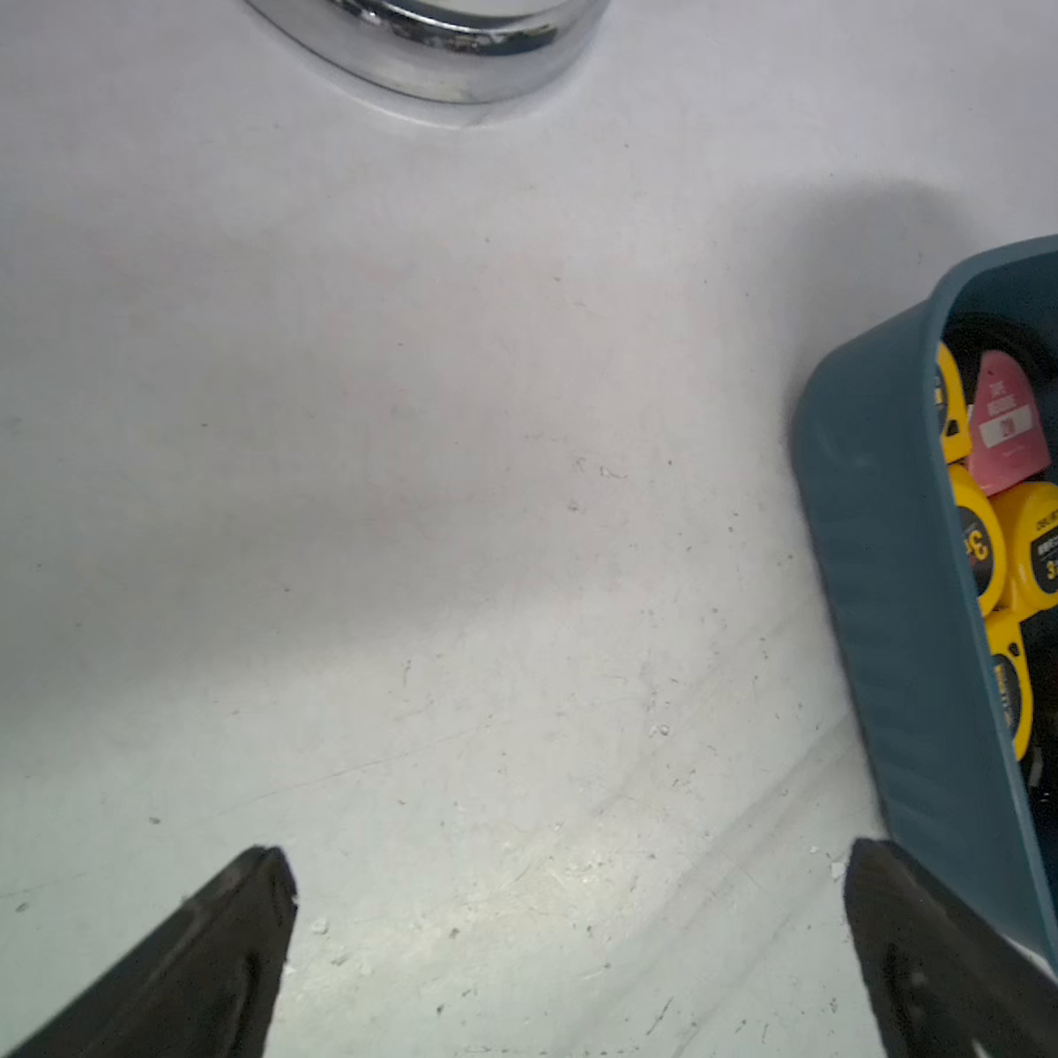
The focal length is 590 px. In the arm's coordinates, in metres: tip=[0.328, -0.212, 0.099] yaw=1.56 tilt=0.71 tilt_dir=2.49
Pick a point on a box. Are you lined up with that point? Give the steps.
Box: at (866, 548)
Spot straight below the gripper: (413, 742)
Offset right in the image ≈ 0.144 m
Offset up in the image ≈ 0.052 m
Image right, in the arm's axes = (cos(yaw), sin(yaw)) = (cos(1.56), sin(1.56)) = (0.011, 1.000)
Image up, in the arm's axes = (-sin(yaw), cos(yaw)) = (-1.000, 0.011)
Move = offset right × image right + offset up × image up = 0.144 × (0.011, 1.000) + 0.052 × (-1.000, 0.011) = (-0.050, 0.145) m
Target = tip + move = (0.328, -0.212) + (-0.050, 0.145) = (0.278, -0.067) m
Length of the move = √((-0.050)² + 0.145²) = 0.153 m
Lined up (within 0.02 m)? 0.153 ≥ 0.02, so no
